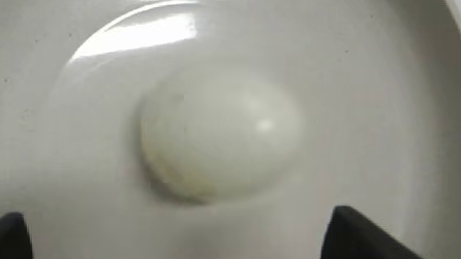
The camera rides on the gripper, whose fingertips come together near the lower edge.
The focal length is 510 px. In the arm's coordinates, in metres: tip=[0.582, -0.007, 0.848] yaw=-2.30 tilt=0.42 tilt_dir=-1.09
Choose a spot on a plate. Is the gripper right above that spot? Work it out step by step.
Plate: pixel (29, 42)
Where the gripper would land: (150, 211)
Offset right in the image ≈ -0.042 m
Offset up in the image ≈ 0.060 m
Image right, in the arm's axes = (cos(yaw), sin(yaw)) = (cos(-2.30), sin(-2.30)) = (-0.666, -0.746)
Image up, in the arm's axes = (-sin(yaw), cos(yaw)) = (0.746, -0.666)
Move = offset right * image right + offset up * image up = -0.042 * (-0.666, -0.746) + 0.060 * (0.746, -0.666) = (0.073, -0.009) m
Target = tip + move = (0.582, -0.007) + (0.073, -0.009) = (0.655, -0.016) m
Distance to move = sqrt(0.073^2 + (-0.009)^2) = 0.074 m
Lined up (within 0.02 m)? 0.074 >= 0.02, so no
